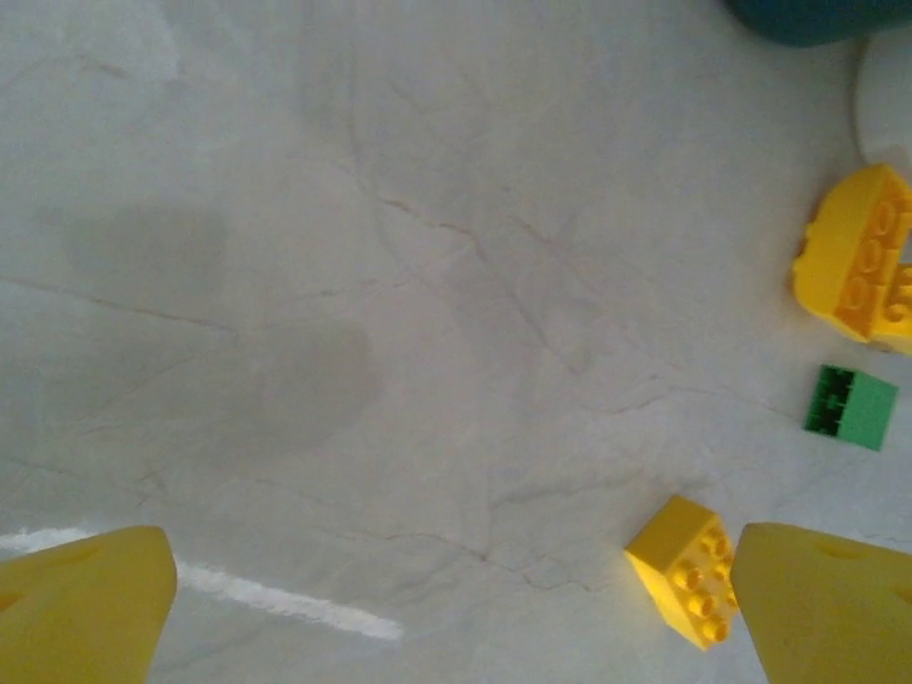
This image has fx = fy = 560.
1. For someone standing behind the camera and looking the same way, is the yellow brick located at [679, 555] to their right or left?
right
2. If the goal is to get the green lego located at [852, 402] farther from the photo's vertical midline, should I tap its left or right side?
left
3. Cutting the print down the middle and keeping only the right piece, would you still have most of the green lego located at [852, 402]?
yes
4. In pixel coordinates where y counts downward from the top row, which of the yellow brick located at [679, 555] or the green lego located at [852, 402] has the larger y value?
the yellow brick
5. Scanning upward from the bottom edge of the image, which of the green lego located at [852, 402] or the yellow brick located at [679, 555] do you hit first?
the yellow brick
